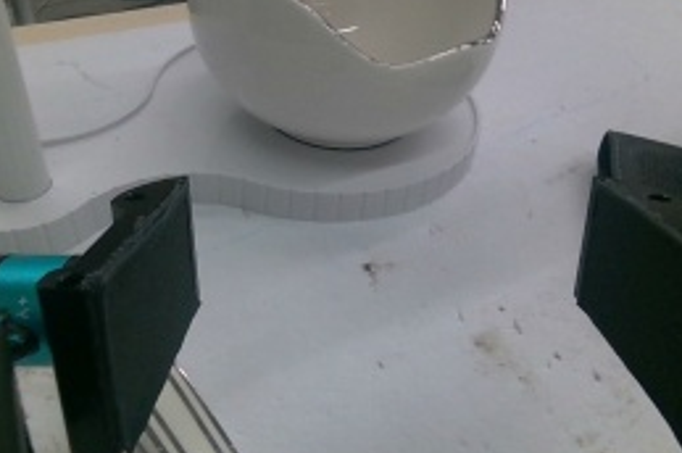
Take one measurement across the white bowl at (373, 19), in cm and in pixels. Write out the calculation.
Actual size ≈ 12.9 cm
Edges: (190, 19), (501, 19)
Size in the image = 501 − 190 = 311 px
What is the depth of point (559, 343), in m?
0.21
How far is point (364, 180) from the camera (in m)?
0.25
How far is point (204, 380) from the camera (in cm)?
18.0
